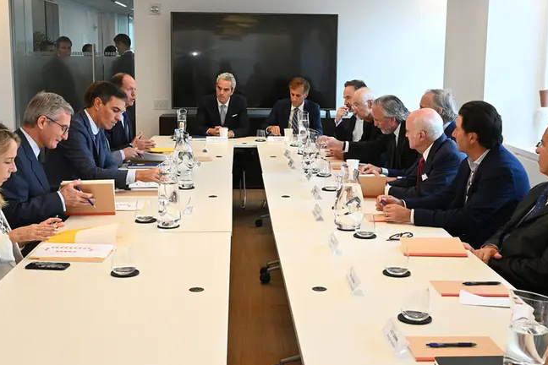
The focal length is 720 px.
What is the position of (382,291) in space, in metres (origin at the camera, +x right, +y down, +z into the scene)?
(0.39, 0.39, 2.59)

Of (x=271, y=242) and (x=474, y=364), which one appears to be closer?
(x=474, y=364)

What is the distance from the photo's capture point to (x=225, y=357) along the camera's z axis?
78.3 inches

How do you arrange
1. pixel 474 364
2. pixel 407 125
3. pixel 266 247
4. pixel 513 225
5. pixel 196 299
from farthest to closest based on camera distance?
pixel 266 247 → pixel 407 125 → pixel 513 225 → pixel 196 299 → pixel 474 364

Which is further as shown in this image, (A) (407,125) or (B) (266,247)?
(B) (266,247)

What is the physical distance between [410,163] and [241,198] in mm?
3152

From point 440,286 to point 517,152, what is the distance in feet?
15.5

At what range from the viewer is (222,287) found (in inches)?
102

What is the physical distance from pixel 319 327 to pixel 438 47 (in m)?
8.70

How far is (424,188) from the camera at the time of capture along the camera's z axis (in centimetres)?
448

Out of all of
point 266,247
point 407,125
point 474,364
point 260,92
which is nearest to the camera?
point 474,364

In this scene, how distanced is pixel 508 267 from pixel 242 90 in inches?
280

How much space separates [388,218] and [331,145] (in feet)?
8.59

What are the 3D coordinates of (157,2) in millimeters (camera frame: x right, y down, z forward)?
(-1595, -2464, 9933)

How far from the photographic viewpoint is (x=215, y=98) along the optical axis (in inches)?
320

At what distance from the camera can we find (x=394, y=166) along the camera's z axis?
6023 millimetres

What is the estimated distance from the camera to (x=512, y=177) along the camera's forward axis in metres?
3.86

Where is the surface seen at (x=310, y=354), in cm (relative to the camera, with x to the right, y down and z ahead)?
(10, 48, 201)

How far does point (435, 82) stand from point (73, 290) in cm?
860

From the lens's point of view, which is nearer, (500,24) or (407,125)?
(407,125)

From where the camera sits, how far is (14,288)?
8.38ft

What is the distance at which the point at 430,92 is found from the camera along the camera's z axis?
5388 millimetres

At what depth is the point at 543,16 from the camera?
715 cm
